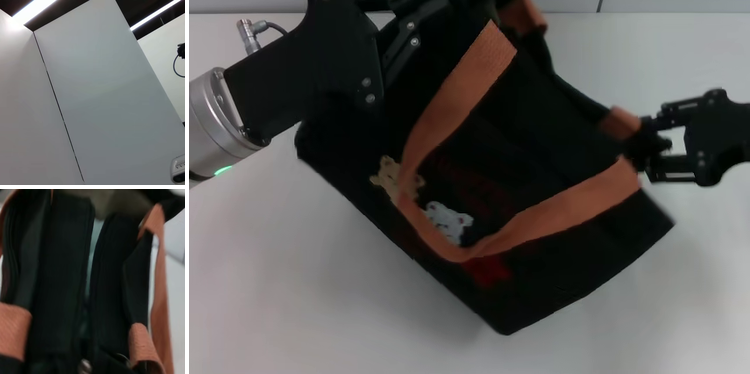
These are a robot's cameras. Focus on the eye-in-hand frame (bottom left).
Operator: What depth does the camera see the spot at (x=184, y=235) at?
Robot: 67.4 centimetres
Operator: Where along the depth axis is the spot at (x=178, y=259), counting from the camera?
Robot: 74.4 centimetres
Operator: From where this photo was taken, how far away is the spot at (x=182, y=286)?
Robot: 64.2 centimetres
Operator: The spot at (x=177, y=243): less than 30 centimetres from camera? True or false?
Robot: false
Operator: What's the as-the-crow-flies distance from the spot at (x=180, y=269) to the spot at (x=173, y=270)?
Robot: 2.5 centimetres
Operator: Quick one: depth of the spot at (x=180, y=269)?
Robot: 71.4 centimetres
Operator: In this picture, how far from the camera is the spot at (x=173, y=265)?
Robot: 73.1 centimetres
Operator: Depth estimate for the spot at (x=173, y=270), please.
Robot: 70.8 centimetres
